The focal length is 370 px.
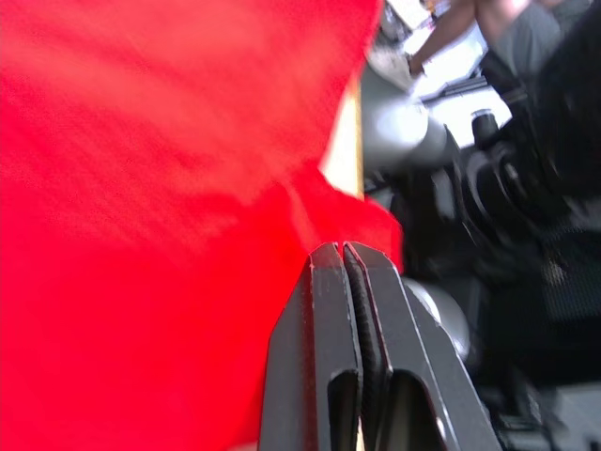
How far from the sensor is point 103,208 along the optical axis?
9.9 cm

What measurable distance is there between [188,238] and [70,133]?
0.152 feet

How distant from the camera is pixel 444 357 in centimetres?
6.1

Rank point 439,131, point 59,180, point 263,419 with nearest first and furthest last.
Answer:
1. point 263,419
2. point 59,180
3. point 439,131

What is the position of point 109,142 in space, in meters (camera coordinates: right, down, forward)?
(-0.055, -0.024, 0.106)

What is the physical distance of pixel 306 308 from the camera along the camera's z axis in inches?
2.69

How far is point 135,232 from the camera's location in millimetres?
98

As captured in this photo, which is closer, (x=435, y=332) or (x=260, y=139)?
(x=435, y=332)

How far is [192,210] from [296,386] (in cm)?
6.2

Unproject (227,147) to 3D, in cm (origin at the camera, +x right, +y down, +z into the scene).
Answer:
(-2.3, -2.4, 11.7)

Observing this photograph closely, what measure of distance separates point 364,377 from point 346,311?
0.45 inches

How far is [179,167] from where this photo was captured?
4.22 inches

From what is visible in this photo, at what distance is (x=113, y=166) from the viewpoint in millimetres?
103

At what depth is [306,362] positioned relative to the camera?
6.0 centimetres

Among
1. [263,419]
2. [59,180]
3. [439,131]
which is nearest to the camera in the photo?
[263,419]

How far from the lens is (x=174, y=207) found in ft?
0.33

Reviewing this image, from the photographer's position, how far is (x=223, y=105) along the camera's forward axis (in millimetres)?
125

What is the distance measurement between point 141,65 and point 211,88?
23mm

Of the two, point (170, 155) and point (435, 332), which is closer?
point (435, 332)

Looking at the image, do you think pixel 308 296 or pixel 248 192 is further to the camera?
pixel 248 192

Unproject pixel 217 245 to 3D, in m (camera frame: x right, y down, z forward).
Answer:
(-0.023, 0.006, 0.102)
